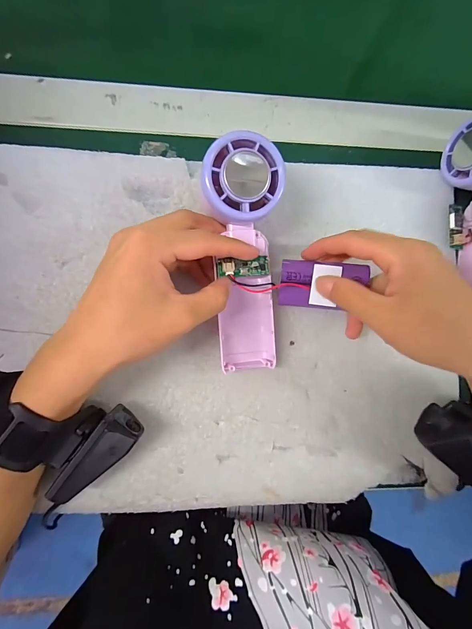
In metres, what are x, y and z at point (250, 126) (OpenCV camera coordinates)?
(0.013, -0.164, 0.276)

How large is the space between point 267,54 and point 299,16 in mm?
97

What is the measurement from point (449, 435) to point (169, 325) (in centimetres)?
20.3

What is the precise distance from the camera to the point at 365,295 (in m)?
0.210

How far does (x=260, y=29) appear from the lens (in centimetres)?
74.4

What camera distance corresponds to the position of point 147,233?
18.6 centimetres

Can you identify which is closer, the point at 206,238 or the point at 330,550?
the point at 206,238

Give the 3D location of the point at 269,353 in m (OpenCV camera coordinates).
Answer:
(0.027, 0.031, 0.255)

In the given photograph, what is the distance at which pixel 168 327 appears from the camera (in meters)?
0.196

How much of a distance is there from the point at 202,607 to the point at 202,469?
87 mm

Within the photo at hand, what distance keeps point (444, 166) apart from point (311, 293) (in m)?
0.168

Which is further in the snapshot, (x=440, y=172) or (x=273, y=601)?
(x=440, y=172)

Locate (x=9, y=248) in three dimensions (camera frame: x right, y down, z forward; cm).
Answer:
(-17.3, -5.1, 24.2)

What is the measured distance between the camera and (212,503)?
25.3cm

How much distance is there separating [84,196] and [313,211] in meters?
0.186

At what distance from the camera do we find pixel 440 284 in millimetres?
189

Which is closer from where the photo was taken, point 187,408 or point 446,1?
point 187,408

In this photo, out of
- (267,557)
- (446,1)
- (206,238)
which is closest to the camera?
(206,238)

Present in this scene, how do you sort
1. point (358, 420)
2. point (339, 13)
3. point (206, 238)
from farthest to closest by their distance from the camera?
point (339, 13)
point (358, 420)
point (206, 238)

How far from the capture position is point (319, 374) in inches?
10.46

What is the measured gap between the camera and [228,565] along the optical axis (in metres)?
0.239

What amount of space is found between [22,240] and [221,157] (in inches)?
6.53

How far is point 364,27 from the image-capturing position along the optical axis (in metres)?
0.699
